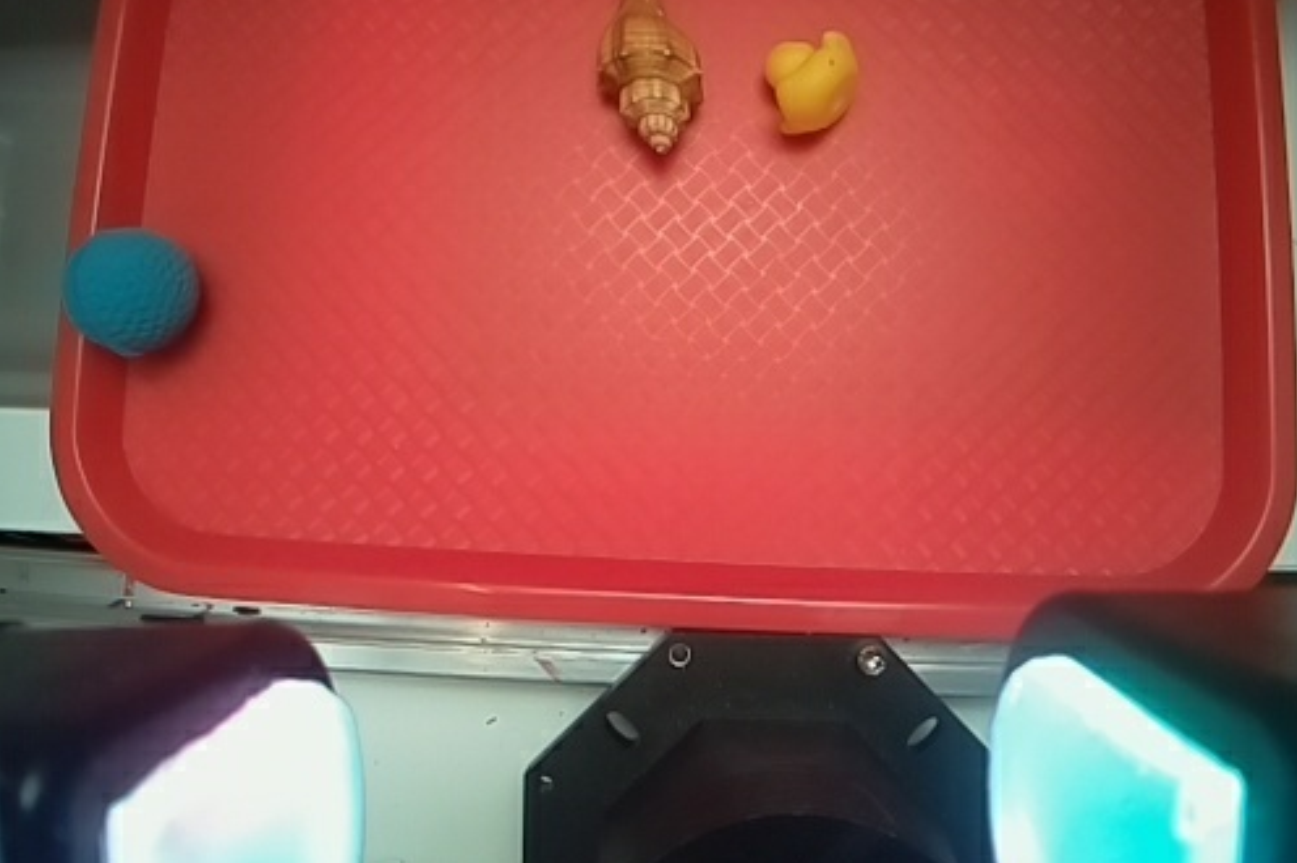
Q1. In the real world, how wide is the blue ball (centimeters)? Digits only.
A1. 4.6

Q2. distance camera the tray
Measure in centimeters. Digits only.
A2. 30.9

